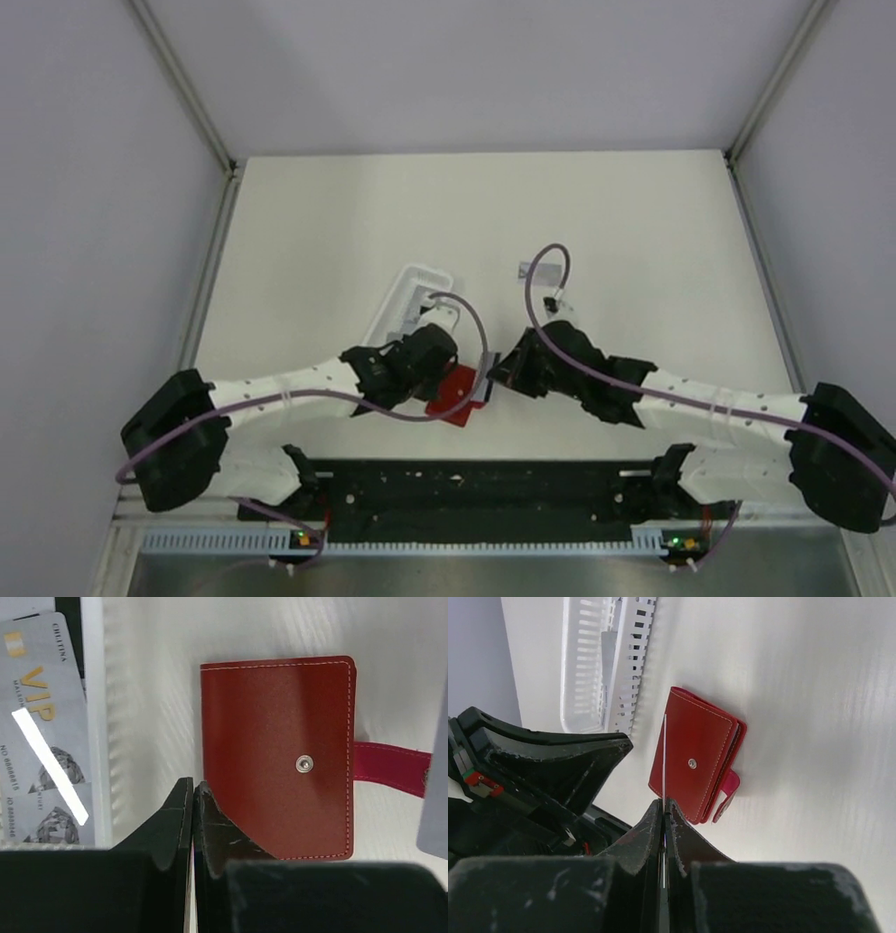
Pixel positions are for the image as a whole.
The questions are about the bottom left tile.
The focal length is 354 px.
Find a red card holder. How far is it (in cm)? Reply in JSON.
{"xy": [280, 762], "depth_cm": 17.5}
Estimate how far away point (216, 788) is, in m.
0.18
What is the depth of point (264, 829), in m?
0.18
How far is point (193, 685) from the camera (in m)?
0.18
